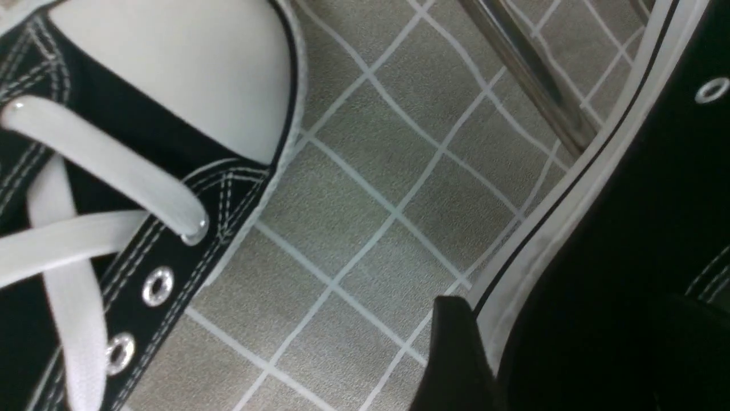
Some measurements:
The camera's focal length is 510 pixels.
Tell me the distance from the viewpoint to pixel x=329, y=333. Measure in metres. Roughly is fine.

Roughly 0.22 metres.

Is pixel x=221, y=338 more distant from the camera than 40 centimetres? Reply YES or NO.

NO.

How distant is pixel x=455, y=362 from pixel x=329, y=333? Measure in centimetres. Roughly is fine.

13 centimetres

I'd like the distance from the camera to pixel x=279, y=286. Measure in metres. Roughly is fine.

It's roughly 0.21 metres from the lens.

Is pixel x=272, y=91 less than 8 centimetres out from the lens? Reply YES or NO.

NO.

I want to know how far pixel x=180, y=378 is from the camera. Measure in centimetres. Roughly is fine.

Estimated at 19 centimetres.

